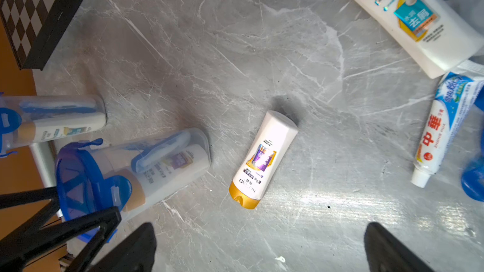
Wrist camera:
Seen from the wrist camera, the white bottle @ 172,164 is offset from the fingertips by 10 cm to the left.
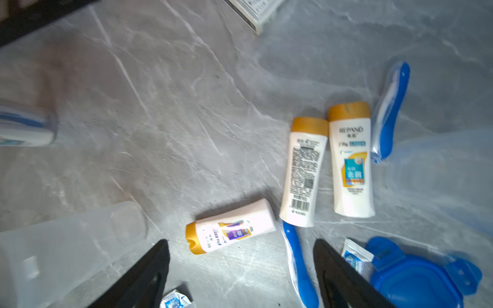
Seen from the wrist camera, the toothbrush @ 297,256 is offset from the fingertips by 7 cm to the right.
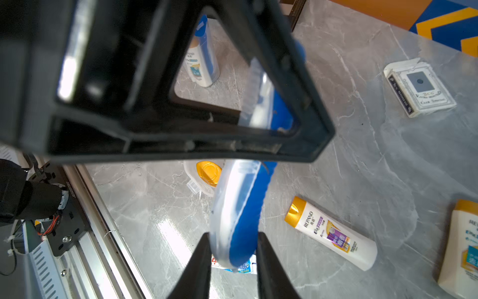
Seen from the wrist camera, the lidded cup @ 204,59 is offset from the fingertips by 6 cm to the left.
